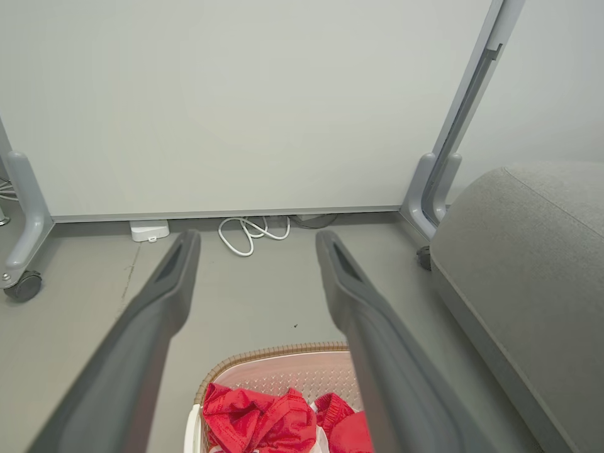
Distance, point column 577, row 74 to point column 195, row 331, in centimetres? 104.6 centimeters.
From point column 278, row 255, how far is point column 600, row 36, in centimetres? 89.5 centimeters.
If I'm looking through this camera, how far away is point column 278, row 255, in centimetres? 78.0 centimeters.
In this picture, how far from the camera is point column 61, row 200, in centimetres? 63.5 centimeters.
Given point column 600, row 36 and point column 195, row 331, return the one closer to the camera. Point column 195, row 331.
